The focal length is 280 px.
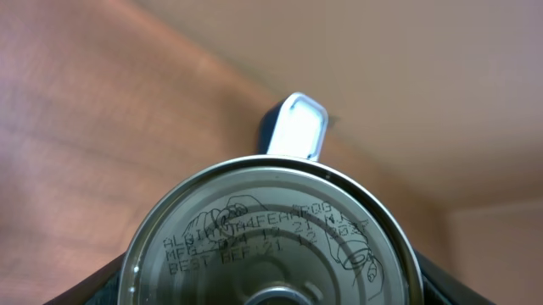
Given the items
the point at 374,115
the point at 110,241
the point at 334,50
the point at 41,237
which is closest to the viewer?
the point at 41,237

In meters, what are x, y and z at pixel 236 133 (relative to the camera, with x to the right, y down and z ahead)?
(-0.059, -0.033, 0.462)

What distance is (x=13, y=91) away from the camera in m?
0.286

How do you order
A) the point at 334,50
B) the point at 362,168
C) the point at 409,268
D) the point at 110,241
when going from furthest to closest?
the point at 362,168 → the point at 334,50 → the point at 110,241 → the point at 409,268

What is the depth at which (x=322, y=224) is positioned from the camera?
71mm

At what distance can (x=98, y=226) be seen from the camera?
293mm

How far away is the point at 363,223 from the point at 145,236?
5.6cm

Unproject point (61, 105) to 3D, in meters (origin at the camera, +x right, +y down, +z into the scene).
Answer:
(-0.238, -0.054, 0.308)

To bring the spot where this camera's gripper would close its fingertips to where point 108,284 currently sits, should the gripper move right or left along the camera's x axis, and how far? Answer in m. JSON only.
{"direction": "left", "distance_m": 0.038}

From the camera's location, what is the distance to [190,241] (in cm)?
7.1

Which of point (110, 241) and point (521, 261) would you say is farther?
point (521, 261)

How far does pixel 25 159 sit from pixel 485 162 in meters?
0.878

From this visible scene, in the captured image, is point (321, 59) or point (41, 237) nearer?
point (41, 237)

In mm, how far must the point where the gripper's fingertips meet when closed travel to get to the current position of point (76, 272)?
271

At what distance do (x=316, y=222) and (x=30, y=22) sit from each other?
41.8cm

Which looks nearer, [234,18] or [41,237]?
[41,237]

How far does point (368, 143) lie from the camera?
0.667m

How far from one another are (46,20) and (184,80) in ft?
0.576

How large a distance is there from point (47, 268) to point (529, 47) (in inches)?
26.31

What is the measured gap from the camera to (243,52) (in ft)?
1.562

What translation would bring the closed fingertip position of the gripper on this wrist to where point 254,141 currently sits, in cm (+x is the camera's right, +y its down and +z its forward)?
(-2.8, -5.5, 38.7)

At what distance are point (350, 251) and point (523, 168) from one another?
866 mm

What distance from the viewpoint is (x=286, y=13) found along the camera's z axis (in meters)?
0.408

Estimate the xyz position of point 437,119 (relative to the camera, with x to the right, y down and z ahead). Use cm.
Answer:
(34.4, -6.9, 56.7)

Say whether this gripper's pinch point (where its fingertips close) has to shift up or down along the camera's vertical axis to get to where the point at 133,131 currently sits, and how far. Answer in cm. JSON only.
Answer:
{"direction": "up", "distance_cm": 6.1}

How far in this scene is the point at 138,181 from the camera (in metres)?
0.335

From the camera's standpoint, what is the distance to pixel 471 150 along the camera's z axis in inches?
25.34
